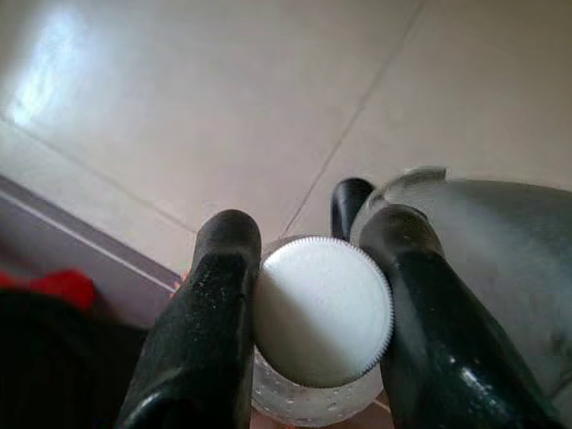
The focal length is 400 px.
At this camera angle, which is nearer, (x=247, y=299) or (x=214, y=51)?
(x=247, y=299)

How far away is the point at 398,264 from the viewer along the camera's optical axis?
0.077 m

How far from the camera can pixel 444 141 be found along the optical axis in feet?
1.959

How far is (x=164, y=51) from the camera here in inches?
23.94

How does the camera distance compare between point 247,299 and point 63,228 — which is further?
point 63,228

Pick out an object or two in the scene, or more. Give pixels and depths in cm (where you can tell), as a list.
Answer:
- white ribbed cap [324, 308]: 7.4 cm
- clear bottle [319, 396]
- pale floor tiles [212, 98]: 61.2 cm

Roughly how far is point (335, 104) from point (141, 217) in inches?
14.36

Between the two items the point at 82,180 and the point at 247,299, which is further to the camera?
the point at 82,180

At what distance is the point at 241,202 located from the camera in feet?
2.076

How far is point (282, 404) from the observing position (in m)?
0.100

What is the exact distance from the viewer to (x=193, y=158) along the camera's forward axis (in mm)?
628

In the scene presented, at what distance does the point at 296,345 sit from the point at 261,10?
61.1 cm

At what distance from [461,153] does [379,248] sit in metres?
0.575

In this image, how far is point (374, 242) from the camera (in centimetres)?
9.1

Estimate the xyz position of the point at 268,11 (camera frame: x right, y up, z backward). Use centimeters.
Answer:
(-2.7, 30.6, -58.5)

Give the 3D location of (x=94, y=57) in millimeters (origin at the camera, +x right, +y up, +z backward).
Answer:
(-310, 254, -622)

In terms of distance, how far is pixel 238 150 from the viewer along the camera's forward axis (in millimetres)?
621
